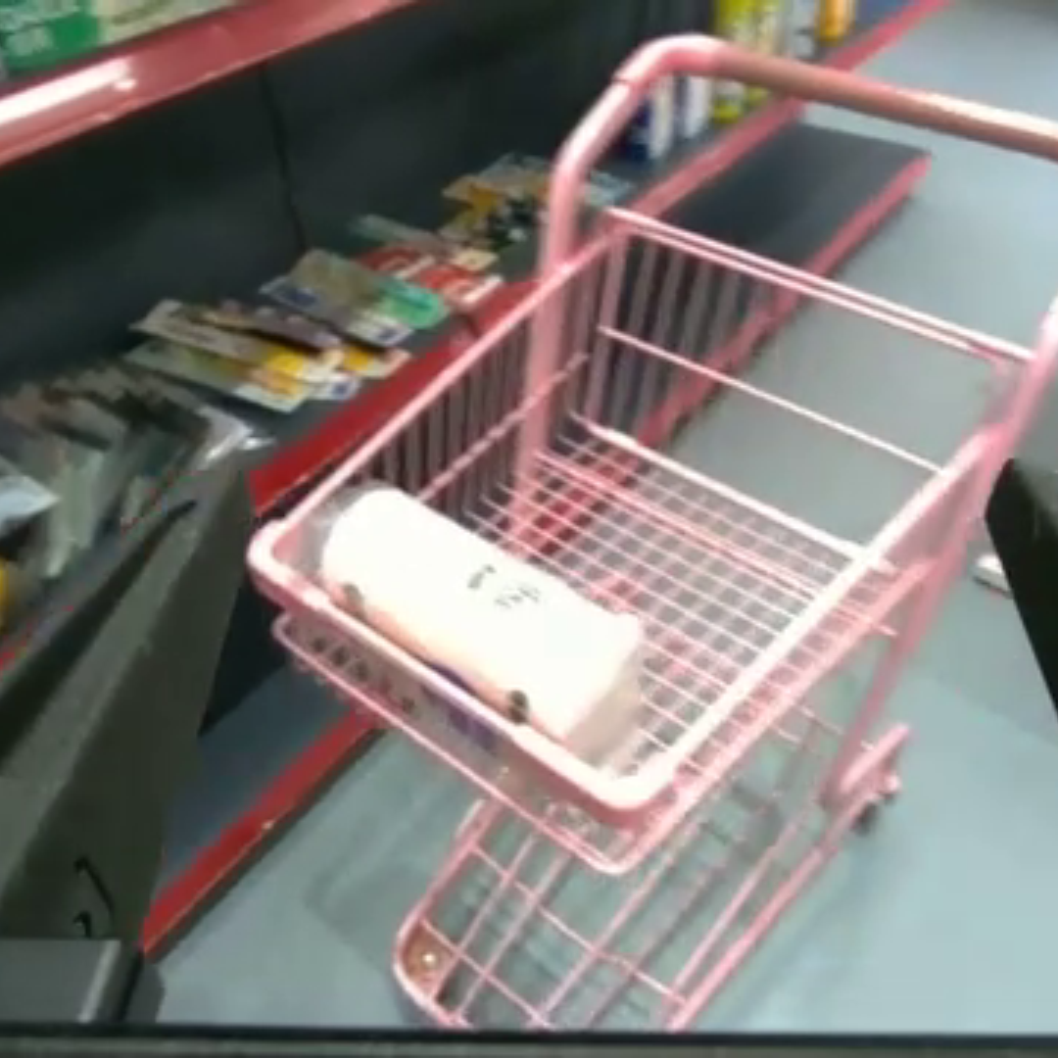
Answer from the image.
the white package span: 21.4 cm
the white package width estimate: 7.6 cm
